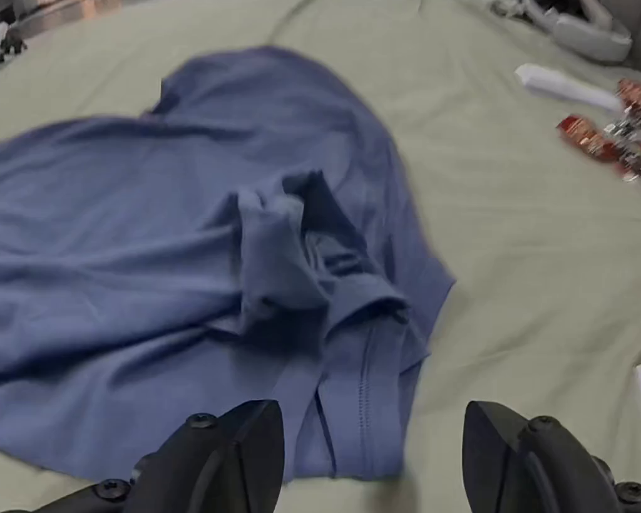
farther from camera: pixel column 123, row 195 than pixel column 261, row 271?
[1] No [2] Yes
2
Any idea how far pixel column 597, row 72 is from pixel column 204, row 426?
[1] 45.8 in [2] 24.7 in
2
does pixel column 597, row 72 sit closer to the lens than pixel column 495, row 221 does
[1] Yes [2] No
2
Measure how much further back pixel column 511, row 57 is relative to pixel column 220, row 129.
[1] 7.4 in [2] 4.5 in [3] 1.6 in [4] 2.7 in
2
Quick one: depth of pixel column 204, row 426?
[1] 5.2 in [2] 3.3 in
2
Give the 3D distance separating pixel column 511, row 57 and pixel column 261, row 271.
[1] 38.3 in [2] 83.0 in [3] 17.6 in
3
